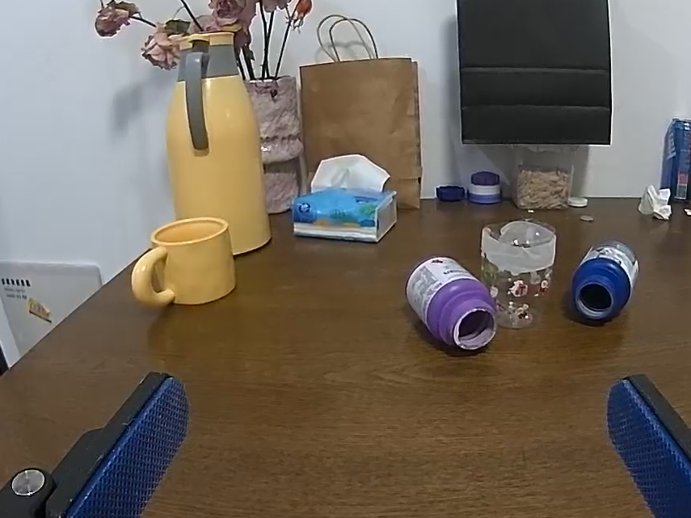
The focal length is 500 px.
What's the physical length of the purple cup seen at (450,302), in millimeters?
about 100 mm

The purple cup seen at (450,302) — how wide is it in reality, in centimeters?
about 6.4 cm

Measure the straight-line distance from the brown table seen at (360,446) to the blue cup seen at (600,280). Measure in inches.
about 10.7 in

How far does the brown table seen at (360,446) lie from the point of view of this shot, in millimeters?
about 322 mm

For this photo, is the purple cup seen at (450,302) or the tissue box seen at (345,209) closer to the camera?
the purple cup

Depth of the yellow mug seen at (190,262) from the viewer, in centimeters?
about 51.2 cm

